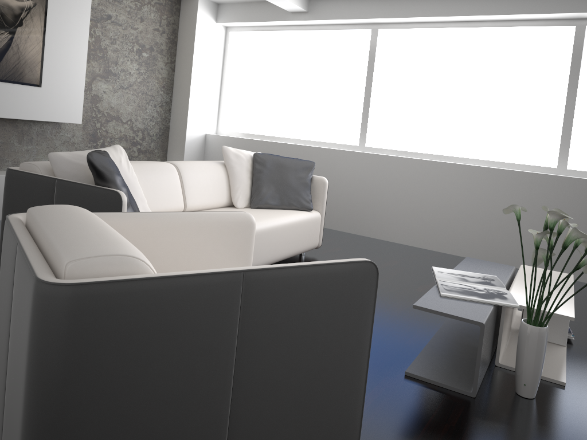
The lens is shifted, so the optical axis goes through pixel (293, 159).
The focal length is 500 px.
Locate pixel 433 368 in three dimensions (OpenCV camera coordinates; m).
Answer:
(0.63, 0.94, 2.27)

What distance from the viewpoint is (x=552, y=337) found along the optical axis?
2.73 m

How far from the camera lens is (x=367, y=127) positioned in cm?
550

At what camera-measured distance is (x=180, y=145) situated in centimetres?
614

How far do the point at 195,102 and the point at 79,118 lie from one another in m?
1.62

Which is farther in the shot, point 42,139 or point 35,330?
point 42,139

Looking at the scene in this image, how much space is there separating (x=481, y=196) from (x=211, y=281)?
158 inches

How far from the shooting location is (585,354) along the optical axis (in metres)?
2.66

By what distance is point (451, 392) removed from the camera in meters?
2.10

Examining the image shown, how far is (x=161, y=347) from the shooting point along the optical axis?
3.67ft

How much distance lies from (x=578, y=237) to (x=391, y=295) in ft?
4.75

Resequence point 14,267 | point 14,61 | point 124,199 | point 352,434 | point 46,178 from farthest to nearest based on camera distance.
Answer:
point 14,61 → point 46,178 → point 124,199 → point 352,434 → point 14,267

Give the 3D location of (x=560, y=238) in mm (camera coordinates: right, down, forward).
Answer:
(2302, 682, 4346)

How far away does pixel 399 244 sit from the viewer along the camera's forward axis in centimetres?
504

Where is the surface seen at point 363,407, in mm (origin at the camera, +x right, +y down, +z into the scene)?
(209, 744, 1513)

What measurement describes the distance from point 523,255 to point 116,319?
5.95ft

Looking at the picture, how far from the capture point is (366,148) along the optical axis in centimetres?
550

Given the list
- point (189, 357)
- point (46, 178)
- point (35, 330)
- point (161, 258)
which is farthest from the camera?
point (46, 178)

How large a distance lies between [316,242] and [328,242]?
0.69m

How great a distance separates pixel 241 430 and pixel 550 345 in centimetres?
209

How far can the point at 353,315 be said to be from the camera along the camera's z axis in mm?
1445

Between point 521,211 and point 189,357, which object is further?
point 521,211

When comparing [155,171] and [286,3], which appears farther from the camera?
[286,3]
